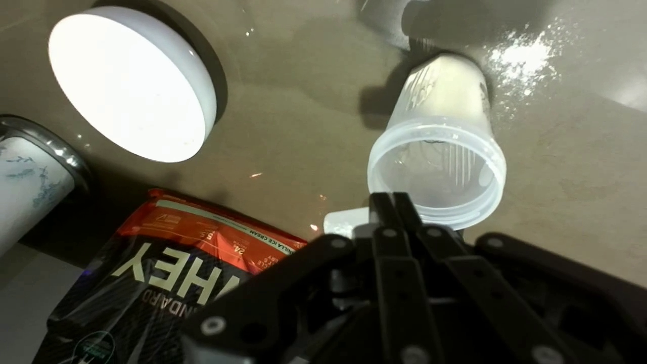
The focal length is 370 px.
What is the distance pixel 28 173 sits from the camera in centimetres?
55.3

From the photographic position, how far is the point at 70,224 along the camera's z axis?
27.46 inches

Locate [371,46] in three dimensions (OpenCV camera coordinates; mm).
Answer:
(41, -123, 333)

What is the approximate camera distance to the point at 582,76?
300mm

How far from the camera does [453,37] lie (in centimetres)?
30.8

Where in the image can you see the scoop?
(347,222)

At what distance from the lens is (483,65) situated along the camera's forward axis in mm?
316

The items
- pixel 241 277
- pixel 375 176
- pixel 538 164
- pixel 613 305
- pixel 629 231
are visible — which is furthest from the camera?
pixel 241 277

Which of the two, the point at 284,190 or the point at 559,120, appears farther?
the point at 284,190

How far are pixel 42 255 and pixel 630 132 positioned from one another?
84.0 centimetres

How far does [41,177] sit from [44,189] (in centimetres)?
1.8

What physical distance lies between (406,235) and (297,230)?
44.8cm

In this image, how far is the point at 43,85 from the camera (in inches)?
19.70

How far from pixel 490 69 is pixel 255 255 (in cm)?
37.3

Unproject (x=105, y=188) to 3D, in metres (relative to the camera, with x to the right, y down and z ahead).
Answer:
(-0.382, 0.011, 0.643)

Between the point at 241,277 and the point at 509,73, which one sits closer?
the point at 509,73

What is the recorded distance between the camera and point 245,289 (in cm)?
9.7

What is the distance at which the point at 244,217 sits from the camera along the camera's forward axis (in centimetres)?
57.8
